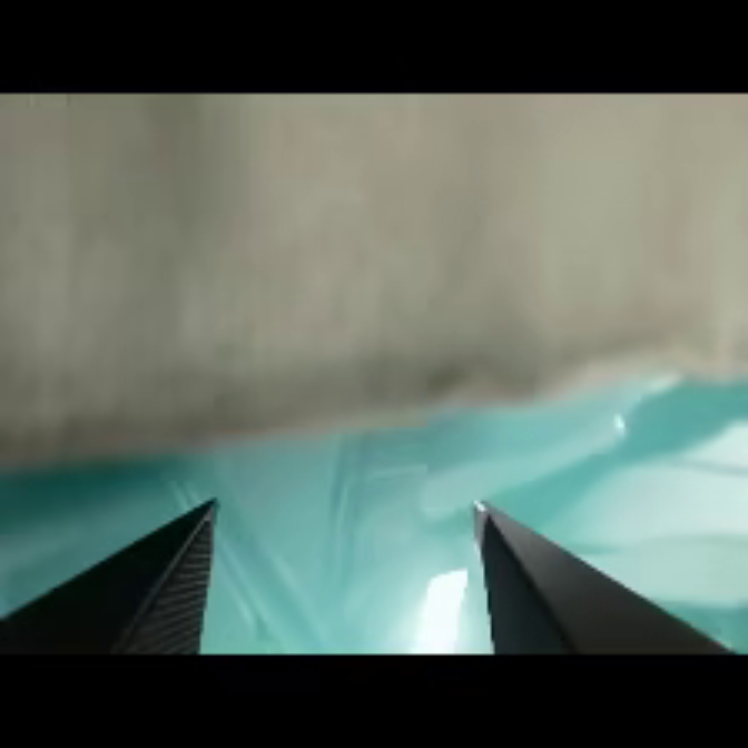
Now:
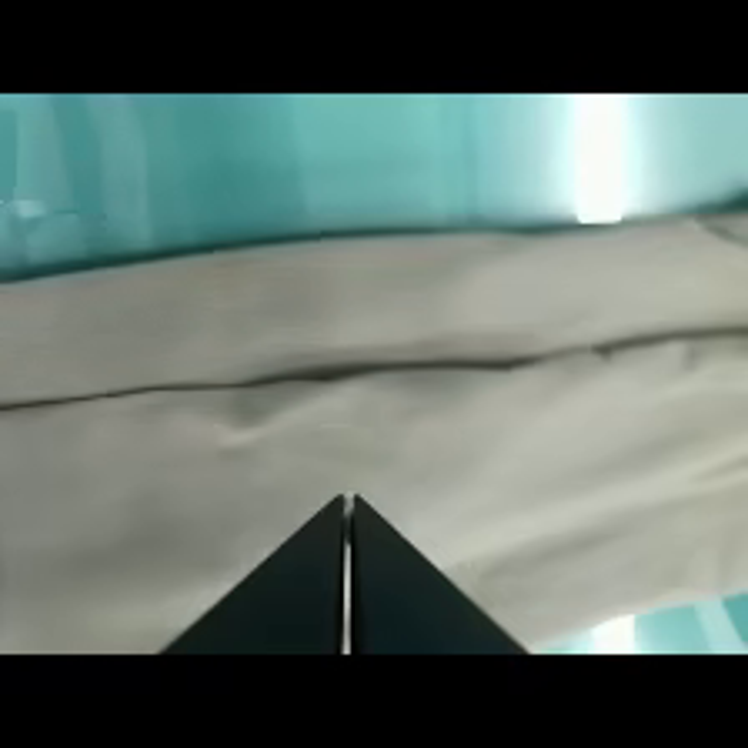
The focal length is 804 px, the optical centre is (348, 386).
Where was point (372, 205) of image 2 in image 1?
out of view
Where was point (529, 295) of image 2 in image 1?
out of view
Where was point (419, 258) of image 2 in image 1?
out of view
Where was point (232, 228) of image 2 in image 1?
out of view
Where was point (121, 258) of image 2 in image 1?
out of view
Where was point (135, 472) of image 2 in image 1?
out of view
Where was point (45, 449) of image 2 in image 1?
out of view
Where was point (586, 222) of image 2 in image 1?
out of view
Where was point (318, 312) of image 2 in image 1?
out of view
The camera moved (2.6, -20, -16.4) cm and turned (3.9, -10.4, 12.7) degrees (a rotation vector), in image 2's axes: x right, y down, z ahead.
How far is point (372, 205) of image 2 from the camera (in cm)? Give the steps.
Same point in image 1: out of view, so can't triangulate
Depth ≈ 26.6 cm
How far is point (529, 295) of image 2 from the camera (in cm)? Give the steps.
Same point in image 1: out of view, so can't triangulate
Depth ≈ 29.6 cm
